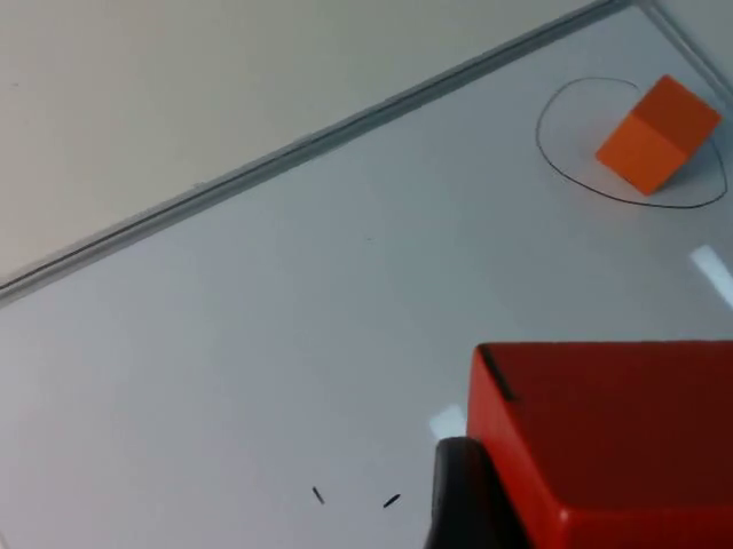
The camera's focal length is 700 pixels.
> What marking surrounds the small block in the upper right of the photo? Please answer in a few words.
A thin, dark loop
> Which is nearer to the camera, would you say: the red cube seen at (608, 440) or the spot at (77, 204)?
the red cube seen at (608, 440)
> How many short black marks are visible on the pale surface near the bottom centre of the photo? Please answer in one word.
Two
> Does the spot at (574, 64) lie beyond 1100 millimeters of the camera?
no
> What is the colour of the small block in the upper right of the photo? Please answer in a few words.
Orange
